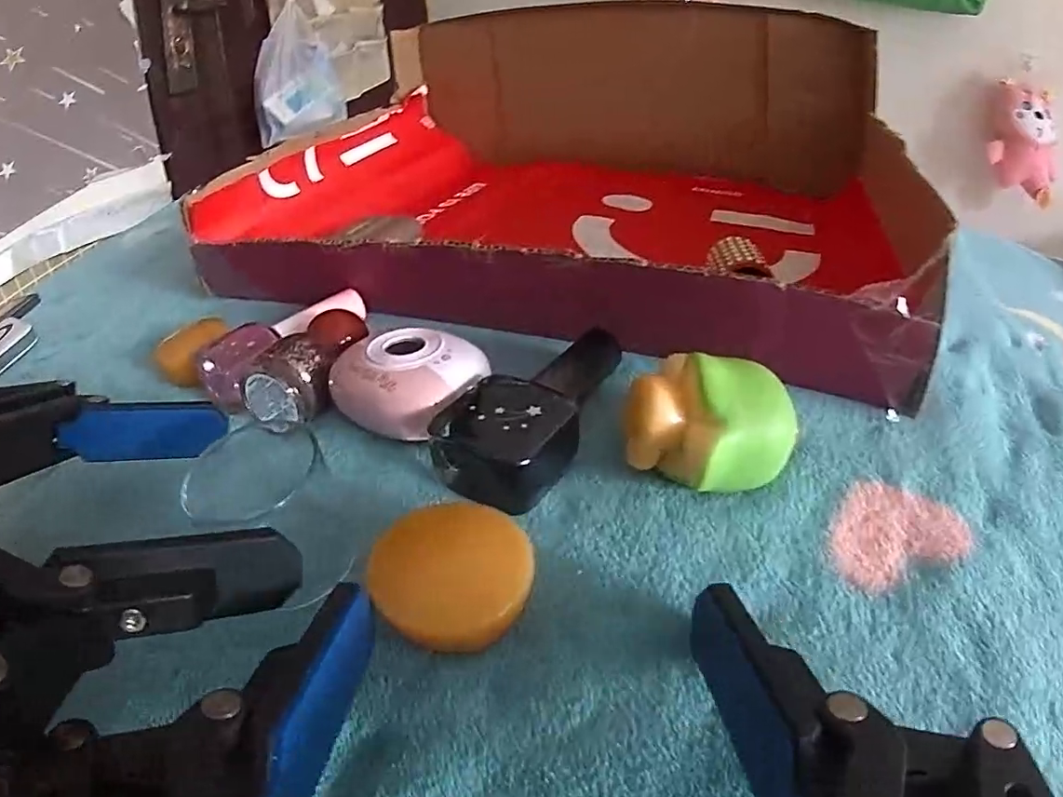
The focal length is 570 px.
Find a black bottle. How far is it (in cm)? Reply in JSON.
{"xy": [504, 439], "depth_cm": 14.9}
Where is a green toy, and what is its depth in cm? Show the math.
Location: (716, 423)
Endpoints: (701, 491), (718, 357)
Apparent span = sqrt((718 - 701)^2 + (491 - 357)^2) = 135 px
Real span ≈ 3.5 cm
Distance = focal length * real span / apparent span = 570 * 3.5 / 135 = 14.8 cm
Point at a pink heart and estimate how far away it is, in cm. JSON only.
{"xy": [881, 528], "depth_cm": 13.6}
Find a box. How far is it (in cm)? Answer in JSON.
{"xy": [711, 99], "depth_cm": 33.6}
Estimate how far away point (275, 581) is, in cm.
10.9
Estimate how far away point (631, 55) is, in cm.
33.8
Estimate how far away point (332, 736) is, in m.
0.09
